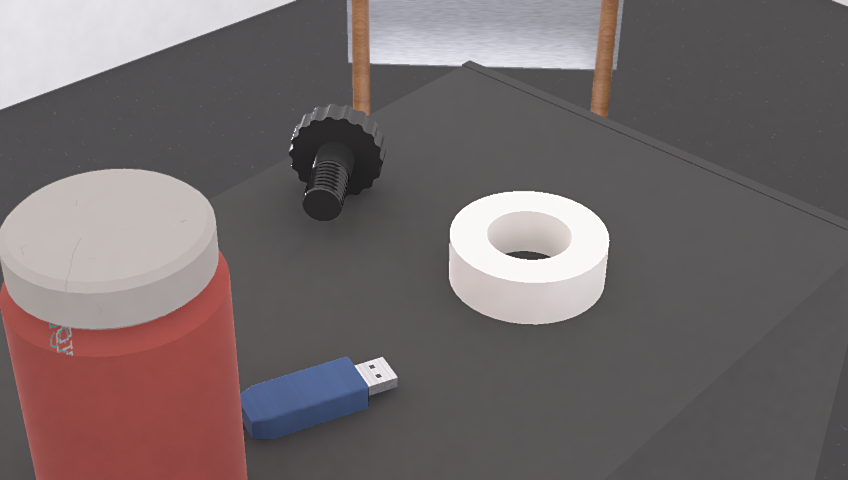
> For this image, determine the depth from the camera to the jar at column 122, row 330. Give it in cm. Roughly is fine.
34
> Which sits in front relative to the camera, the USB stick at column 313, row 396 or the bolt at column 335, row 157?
USB stick
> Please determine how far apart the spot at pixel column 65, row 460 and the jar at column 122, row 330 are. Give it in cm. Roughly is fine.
5
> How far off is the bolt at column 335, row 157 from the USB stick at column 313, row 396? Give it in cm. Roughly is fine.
12
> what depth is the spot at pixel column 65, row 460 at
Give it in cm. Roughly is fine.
37
